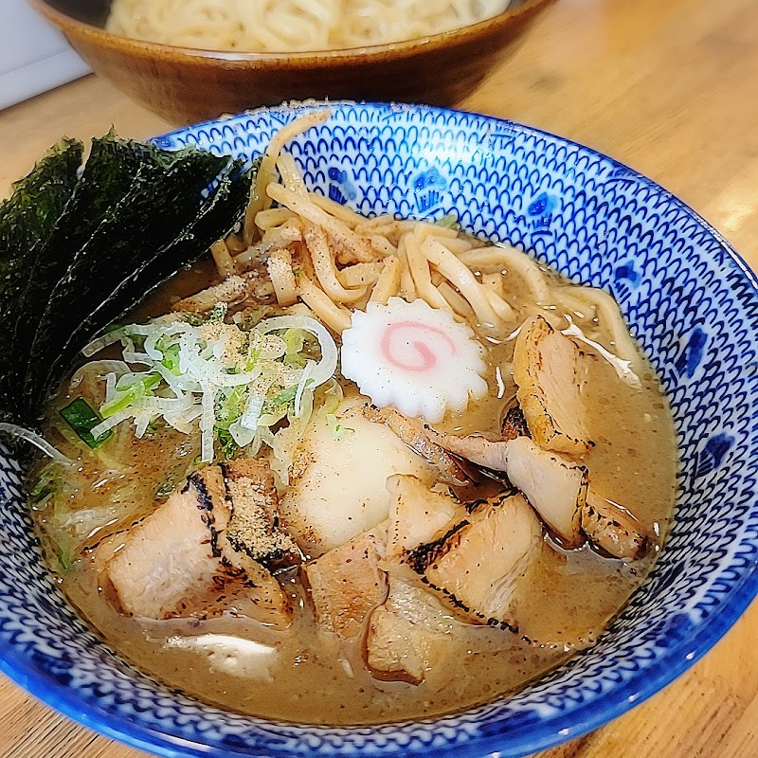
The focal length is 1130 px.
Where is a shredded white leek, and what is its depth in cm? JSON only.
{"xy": [214, 378], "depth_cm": 28.7}
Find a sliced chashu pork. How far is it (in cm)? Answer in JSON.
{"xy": [192, 561], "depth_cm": 24.6}
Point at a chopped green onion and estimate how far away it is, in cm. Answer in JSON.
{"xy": [83, 422], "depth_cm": 28.3}
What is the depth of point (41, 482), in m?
0.272
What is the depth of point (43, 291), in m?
0.279
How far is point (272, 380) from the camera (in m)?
0.288
